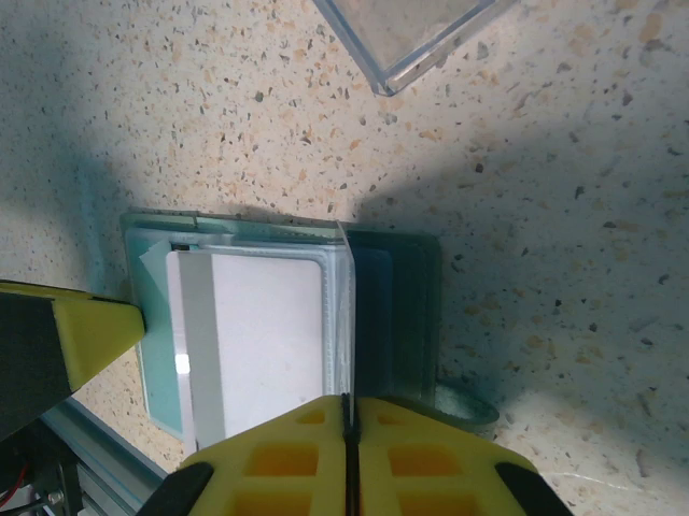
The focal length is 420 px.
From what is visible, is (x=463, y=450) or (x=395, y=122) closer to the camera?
(x=463, y=450)

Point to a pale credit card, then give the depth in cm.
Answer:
(253, 334), 14.4 cm

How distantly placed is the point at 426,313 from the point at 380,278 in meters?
0.016

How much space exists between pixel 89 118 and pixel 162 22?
0.253 ft

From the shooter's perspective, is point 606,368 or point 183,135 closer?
point 606,368

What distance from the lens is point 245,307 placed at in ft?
0.470

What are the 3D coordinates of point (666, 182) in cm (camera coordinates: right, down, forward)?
(6.1, -1.5, 7.9)

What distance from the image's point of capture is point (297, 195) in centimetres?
13.4

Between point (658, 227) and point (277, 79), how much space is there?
0.108 metres

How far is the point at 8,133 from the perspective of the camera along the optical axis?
0.904 ft

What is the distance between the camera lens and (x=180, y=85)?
0.159 meters

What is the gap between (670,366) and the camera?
0.275 feet

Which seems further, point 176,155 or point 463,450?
point 176,155

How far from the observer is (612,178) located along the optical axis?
8.4 centimetres

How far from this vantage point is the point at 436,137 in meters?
0.104

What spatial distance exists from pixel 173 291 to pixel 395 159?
3.81 inches

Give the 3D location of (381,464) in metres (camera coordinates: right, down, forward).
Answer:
(0.005, 0.030, 0.063)

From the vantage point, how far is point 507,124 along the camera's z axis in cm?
9.3
